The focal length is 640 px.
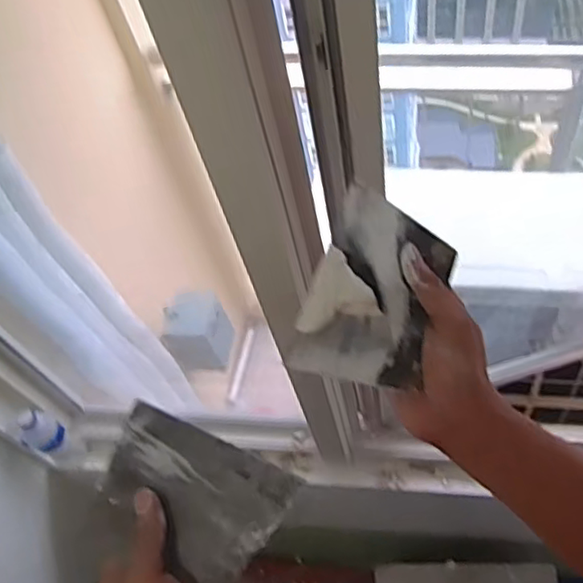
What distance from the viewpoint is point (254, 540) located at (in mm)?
439

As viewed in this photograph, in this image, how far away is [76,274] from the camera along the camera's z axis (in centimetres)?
138.2

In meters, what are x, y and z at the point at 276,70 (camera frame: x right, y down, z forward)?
(-0.010, -0.188, 0.551)

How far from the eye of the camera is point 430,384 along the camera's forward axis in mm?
428

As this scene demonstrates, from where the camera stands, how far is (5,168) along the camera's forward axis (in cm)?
114.5

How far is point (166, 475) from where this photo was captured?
47.4 centimetres

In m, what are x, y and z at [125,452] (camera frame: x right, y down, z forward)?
(-0.118, 0.118, 0.487)

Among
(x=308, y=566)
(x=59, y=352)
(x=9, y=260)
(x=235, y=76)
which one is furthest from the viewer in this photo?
(x=308, y=566)

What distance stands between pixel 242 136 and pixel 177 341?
1440 mm

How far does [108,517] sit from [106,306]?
41.71 inches

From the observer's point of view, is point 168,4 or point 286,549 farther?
point 286,549

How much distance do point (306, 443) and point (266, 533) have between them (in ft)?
2.867

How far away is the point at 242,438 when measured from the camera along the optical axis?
1.303 m

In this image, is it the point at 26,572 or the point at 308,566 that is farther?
the point at 308,566

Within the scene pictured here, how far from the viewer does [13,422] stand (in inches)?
48.01

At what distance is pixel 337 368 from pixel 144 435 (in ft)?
0.520

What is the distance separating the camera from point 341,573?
193.7 cm

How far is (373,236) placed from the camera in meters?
0.462

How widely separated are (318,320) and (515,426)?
0.153m

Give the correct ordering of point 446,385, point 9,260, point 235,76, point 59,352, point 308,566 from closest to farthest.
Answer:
point 446,385
point 235,76
point 9,260
point 59,352
point 308,566

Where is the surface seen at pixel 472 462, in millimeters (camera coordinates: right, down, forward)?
(127, 119, 433)

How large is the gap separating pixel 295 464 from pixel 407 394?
0.928m
